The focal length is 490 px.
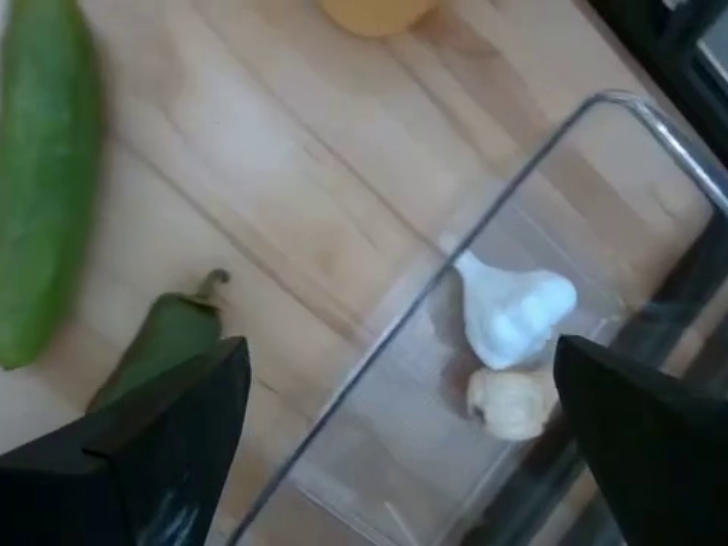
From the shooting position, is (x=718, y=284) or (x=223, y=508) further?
(x=718, y=284)

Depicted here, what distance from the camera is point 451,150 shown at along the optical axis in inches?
10.93

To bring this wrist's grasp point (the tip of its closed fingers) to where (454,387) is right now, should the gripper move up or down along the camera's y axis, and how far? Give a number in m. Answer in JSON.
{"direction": "down", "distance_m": 0.046}

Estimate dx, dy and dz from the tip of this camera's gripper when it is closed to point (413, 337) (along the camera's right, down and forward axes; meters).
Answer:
(0.018, 0.016, 0.165)

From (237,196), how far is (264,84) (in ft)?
0.195

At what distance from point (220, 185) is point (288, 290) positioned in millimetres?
64

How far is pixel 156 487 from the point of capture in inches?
2.63

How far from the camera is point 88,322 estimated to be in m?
0.236

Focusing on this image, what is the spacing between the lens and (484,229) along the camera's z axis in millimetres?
284

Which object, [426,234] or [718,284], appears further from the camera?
[718,284]

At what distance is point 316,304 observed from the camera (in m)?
0.263

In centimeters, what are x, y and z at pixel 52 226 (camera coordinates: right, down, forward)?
(-12.7, -1.9, 19.8)

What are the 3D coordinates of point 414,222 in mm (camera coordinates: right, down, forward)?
(28, -28, 274)

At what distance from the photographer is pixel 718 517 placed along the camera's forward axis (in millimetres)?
64

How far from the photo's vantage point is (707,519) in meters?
0.066

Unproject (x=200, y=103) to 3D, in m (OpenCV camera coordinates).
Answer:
(-0.082, -0.085, 0.245)

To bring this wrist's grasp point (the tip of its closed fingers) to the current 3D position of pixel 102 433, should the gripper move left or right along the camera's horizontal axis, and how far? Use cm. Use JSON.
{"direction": "left", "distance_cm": 4.4}

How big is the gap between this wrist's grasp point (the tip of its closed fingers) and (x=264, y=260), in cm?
16.0

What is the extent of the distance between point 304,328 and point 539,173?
0.540ft

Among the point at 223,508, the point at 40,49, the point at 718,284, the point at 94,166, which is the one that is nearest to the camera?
the point at 40,49

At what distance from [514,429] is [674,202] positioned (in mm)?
185

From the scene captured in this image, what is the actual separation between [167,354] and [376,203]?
0.428ft

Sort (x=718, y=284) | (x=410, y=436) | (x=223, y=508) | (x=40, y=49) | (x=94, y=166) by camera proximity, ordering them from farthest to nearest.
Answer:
(x=718, y=284), (x=410, y=436), (x=223, y=508), (x=94, y=166), (x=40, y=49)

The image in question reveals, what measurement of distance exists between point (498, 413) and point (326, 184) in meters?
0.149

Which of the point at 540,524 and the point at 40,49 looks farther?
the point at 540,524

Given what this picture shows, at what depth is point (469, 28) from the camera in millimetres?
278

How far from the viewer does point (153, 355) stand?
0.710ft
